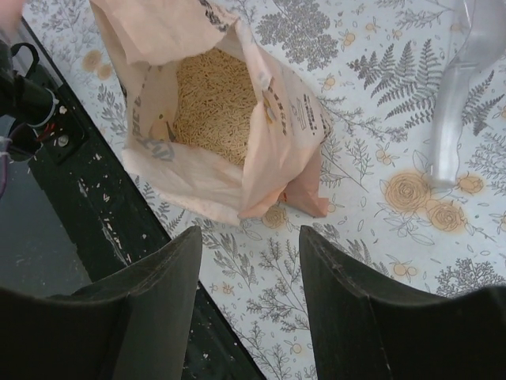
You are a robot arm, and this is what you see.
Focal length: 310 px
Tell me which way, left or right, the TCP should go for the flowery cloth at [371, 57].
right
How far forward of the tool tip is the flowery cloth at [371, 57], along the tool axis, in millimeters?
266
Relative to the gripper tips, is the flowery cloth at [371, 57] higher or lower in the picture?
higher
